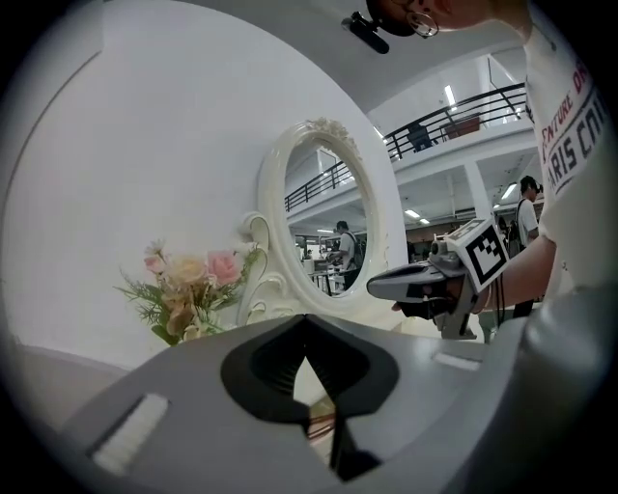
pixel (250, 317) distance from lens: 25.9 cm
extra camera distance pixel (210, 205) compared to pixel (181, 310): 14.2 cm
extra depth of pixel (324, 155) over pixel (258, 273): 21.8 cm
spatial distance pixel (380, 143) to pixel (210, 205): 131.8 cm
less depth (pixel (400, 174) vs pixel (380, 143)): pixel (380, 143)
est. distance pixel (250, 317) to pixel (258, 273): 9.0 cm
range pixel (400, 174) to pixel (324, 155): 298.7 cm
